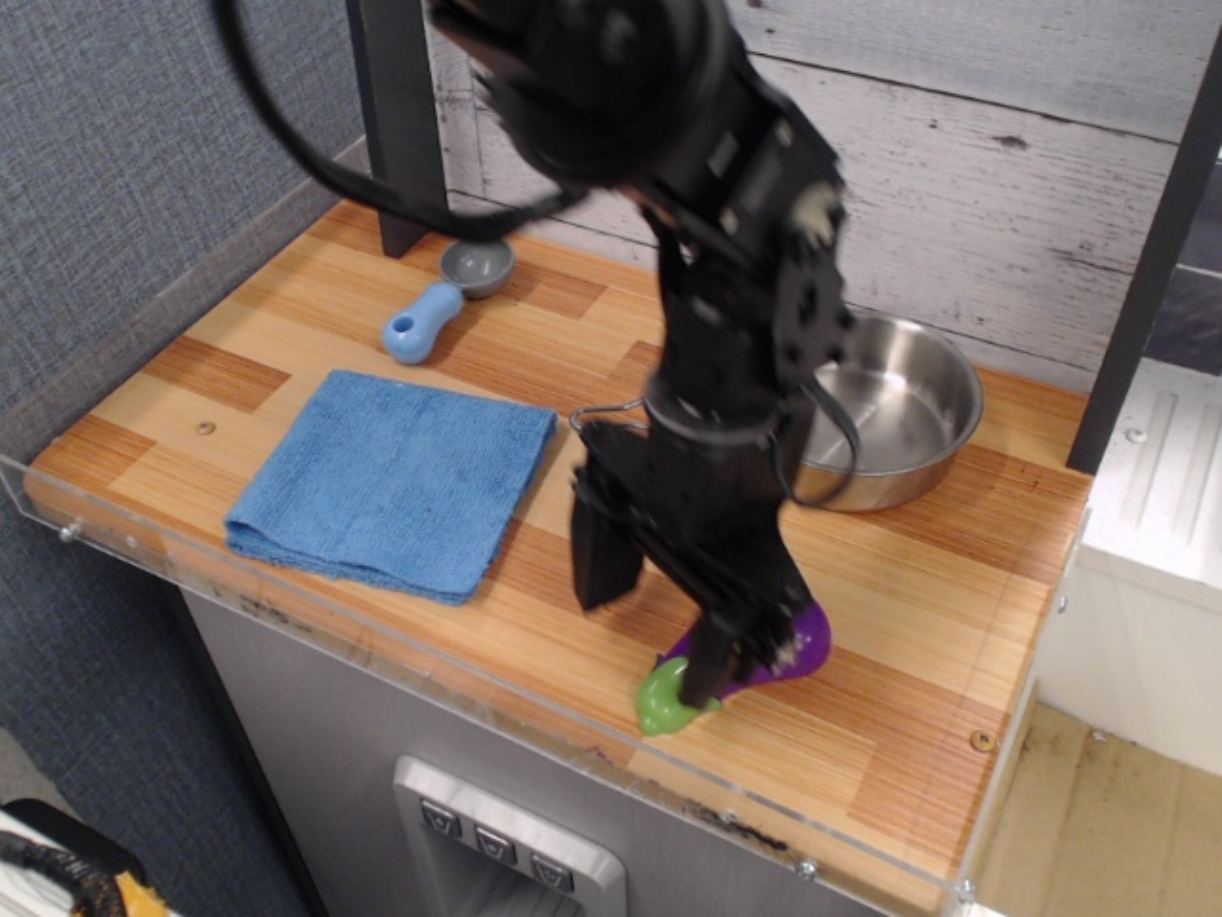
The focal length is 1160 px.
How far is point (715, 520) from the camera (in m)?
0.352
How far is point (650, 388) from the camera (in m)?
0.334
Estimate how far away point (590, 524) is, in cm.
38.8
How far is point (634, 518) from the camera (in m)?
0.384
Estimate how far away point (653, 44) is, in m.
0.209
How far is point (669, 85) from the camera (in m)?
0.208
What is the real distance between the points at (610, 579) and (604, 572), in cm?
0.7
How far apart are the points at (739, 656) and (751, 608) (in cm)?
1.7
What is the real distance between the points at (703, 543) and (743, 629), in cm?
2.8
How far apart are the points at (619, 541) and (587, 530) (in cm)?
1.8
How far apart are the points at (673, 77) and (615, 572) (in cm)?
23.2
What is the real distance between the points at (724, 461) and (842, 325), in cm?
5.1
